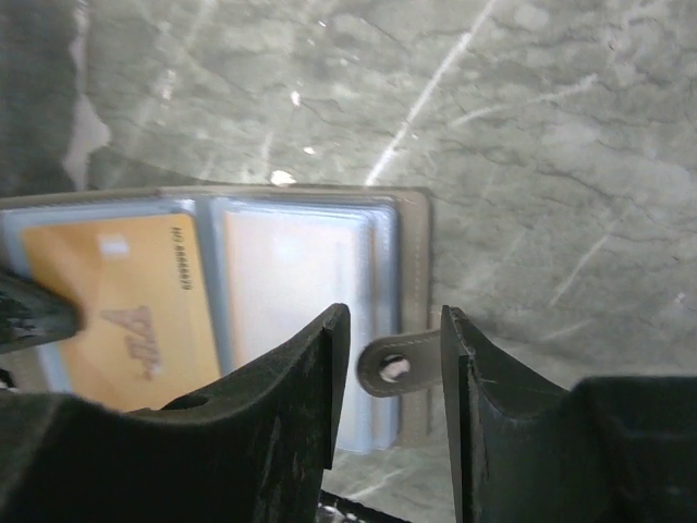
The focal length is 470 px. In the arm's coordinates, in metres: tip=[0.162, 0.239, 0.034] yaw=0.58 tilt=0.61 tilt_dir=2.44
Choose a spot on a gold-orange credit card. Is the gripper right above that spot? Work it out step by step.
Gold-orange credit card: pixel (122, 306)
Where the gripper would land: (409, 292)
Offset right in the picture ≈ -0.102 m
Offset up in the picture ≈ -0.004 m
Picture right, in the arm's axes = (cos(yaw), sin(yaw)) = (cos(0.58), sin(0.58)) = (0.836, 0.548)
Picture up, in the arm's axes = (-sin(yaw), cos(yaw)) = (-0.548, 0.836)
Move = offset right × picture right + offset up × picture up = -0.102 × (0.836, 0.548) + (-0.004) × (-0.548, 0.836) = (-0.083, -0.059) m
Target = tip + move = (0.162, 0.239) + (-0.083, -0.059) = (0.079, 0.180) m
Distance to move = √((-0.083)² + (-0.059)²) = 0.102 m
Lined up (within 0.02 m)? 0.102 ≥ 0.02, so no
